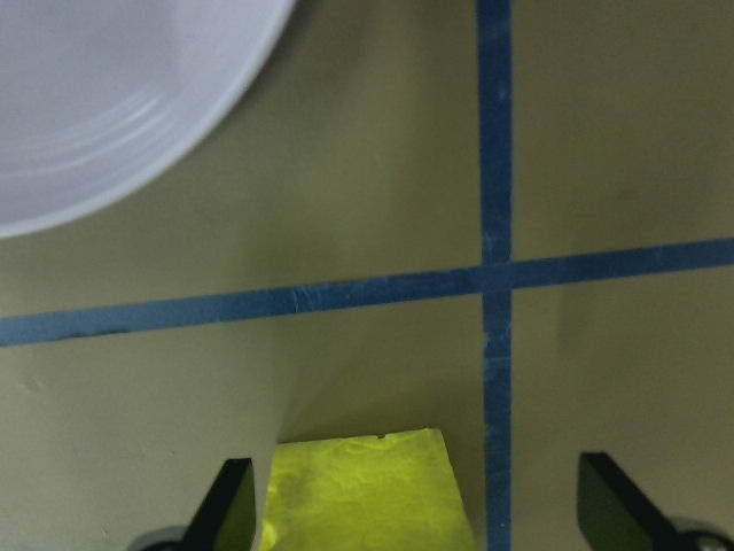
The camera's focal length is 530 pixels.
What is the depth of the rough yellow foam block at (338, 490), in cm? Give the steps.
True size ≈ 6.0 cm
Endpoints: (268, 490), (457, 490)
Size in pixels = 457 − 268 = 189 px
Distance = focal length × true size ÷ size in pixels = 530 × 6.0 ÷ 189 = 16.8 cm
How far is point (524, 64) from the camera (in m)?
0.15
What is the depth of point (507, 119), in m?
0.16
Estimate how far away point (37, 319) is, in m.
0.17
